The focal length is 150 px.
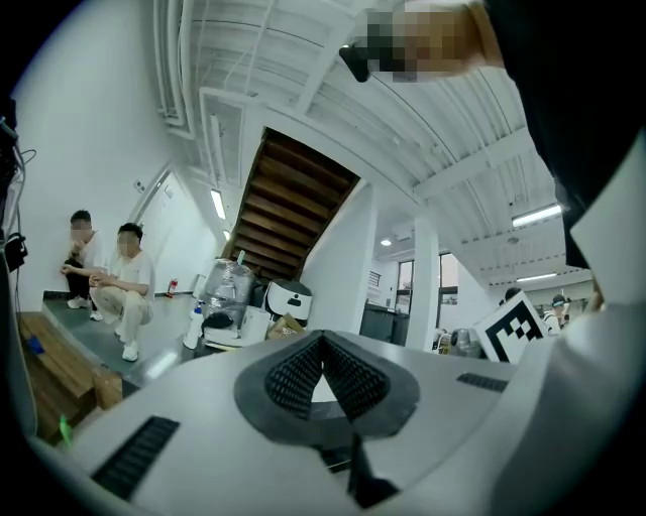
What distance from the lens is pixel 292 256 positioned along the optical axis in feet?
9.07

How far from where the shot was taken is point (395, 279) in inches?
285.02

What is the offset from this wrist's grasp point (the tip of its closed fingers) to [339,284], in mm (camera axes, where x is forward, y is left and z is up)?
(1531, -183, -261)

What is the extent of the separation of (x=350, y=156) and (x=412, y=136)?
2.303ft

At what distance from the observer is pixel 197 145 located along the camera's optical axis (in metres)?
1.49

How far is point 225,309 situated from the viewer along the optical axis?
141.8 cm

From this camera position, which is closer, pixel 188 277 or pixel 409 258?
pixel 188 277

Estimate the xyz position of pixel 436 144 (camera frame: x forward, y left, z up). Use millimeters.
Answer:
(1179, -1216, 1189)

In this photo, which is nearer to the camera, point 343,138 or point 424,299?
point 343,138

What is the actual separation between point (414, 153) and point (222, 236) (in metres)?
5.65

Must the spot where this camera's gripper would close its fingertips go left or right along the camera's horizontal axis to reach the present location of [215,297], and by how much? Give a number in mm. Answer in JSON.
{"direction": "left", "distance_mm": 1146}

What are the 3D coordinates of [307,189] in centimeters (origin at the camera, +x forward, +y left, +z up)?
(193.5, 19.7, 88.3)

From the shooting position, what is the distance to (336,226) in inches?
91.82

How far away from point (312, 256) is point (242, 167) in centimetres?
188.8

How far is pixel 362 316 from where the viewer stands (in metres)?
1.49

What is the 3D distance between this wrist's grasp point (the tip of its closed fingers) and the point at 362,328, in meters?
1.57

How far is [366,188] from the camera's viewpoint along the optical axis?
1866 millimetres

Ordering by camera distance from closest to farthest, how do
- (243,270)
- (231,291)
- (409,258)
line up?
(231,291)
(243,270)
(409,258)

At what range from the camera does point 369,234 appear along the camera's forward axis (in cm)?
151.4

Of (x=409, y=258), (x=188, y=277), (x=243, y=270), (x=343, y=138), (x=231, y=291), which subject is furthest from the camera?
(x=409, y=258)

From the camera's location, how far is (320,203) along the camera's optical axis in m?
2.12

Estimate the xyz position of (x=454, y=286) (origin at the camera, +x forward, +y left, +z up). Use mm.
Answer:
(5161, -5554, -1294)

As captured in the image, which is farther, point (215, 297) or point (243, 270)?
point (243, 270)

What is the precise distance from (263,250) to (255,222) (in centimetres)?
59.4

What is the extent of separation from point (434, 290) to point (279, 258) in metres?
2.39

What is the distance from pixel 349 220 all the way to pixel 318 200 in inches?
20.83

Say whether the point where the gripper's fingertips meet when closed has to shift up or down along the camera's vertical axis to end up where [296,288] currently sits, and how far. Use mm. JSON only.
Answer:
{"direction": "down", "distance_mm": 341}
